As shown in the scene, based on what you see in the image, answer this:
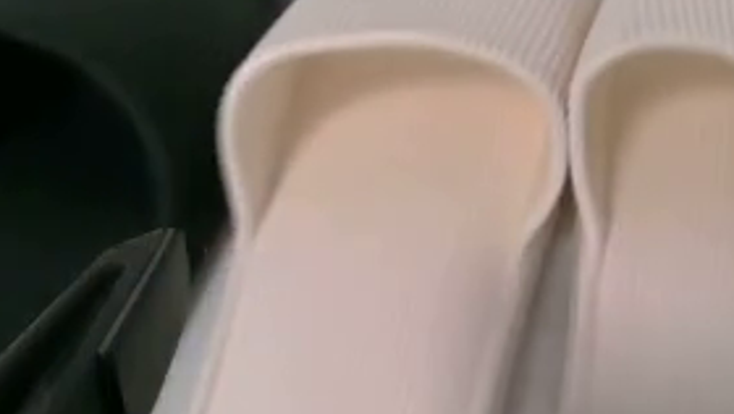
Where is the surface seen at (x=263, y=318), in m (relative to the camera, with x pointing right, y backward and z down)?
(-0.030, -0.254, 0.033)

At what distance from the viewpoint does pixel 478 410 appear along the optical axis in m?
0.23

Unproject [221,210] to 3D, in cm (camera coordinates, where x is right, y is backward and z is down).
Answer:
(-4.5, -27.6, 0.2)

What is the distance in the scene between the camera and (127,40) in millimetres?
265

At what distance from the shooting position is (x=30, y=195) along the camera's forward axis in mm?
292

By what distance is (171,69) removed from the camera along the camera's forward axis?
0.870 ft

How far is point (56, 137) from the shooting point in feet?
0.98

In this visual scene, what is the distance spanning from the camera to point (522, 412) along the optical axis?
0.791 feet

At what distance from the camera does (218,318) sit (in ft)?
0.87

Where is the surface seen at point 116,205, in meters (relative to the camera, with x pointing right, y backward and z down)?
(-0.079, -0.283, 0.000)

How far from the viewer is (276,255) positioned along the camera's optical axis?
263 mm

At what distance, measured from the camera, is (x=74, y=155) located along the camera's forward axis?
29.5cm
